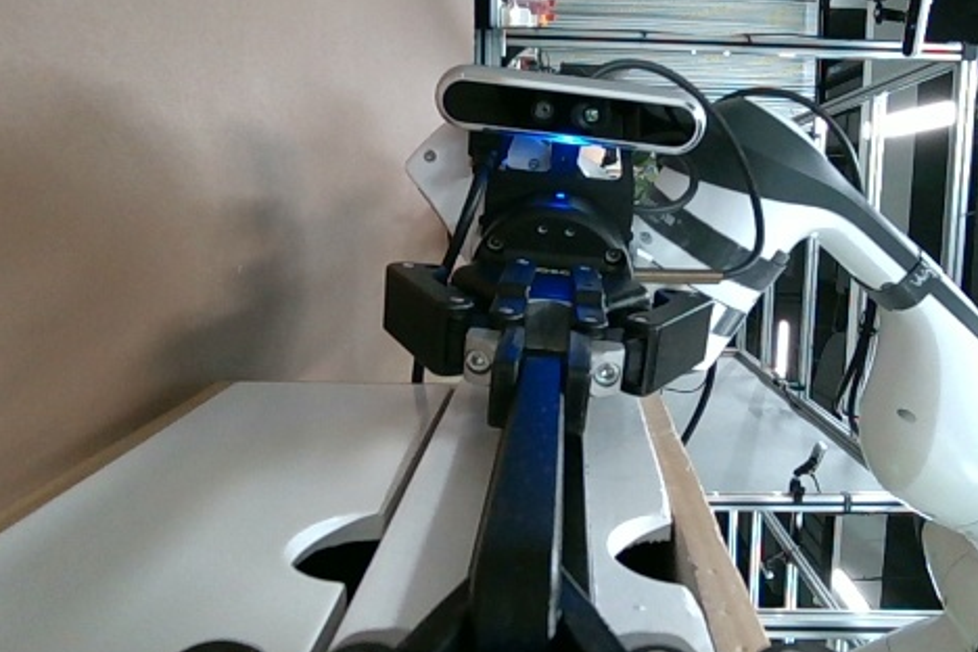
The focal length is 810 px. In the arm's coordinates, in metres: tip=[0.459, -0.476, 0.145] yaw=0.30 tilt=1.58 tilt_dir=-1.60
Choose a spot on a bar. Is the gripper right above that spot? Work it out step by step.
Bar: pixel (542, 448)
Spot straight below the gripper: (519, 597)
Offset right in the image ~ 0.020 m
Offset up in the image ~ -0.023 m (as if seen from straight overhead; perspective puts the point's pixel above the landing spot)
Image right, in the arm's axes = (cos(yaw), sin(yaw)) = (cos(0.30), sin(0.30)) = (0.955, 0.296)
Image up, in the arm's axes = (-sin(yaw), cos(yaw)) = (-0.296, 0.955)
Move = offset right * image right + offset up * image up = 0.020 * (0.955, 0.296) + (-0.023) * (-0.296, 0.955) = (0.026, -0.016) m
Target = tip + move = (0.459, -0.476) + (0.026, -0.016) = (0.485, -0.492) m
Distance to move = sqrt(0.026**2 + (-0.016)**2) = 0.031 m
Lined up (within 0.02 m)? 0.031 >= 0.02, so no
